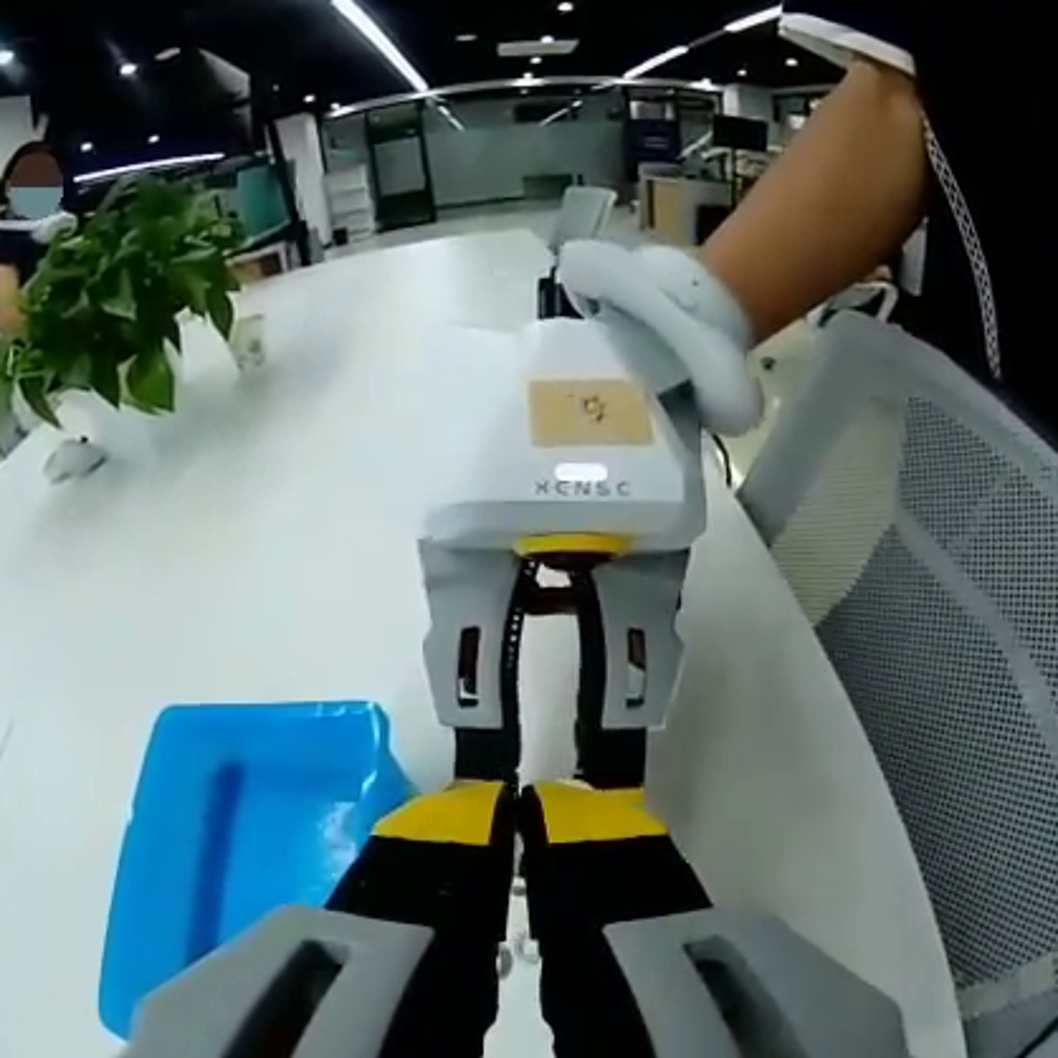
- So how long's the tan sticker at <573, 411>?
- Approx. 25 mm
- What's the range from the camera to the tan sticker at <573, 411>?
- Approx. 107 mm
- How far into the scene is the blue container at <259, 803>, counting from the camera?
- Approx. 225 mm
